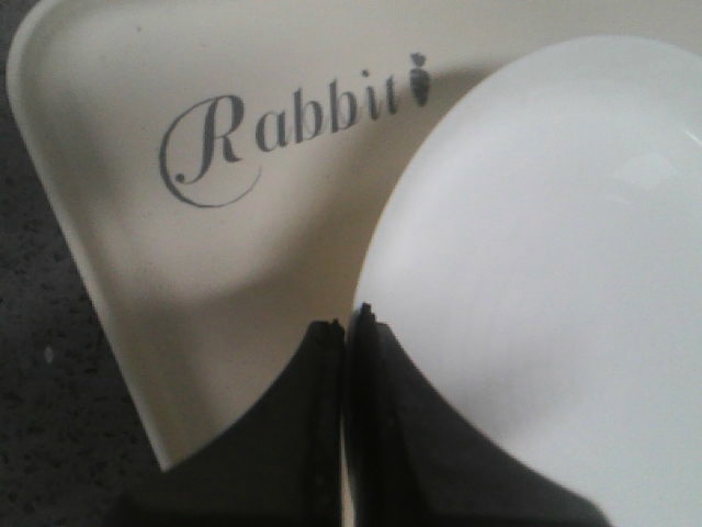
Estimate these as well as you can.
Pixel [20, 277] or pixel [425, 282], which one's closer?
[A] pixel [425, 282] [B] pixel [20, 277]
[B] pixel [20, 277]
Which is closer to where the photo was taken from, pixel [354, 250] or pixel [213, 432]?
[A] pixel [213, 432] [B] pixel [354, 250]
[A] pixel [213, 432]
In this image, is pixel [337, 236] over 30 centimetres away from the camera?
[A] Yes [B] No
[B] No
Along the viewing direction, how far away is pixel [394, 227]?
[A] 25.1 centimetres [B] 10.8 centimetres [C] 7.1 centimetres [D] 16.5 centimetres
[D] 16.5 centimetres
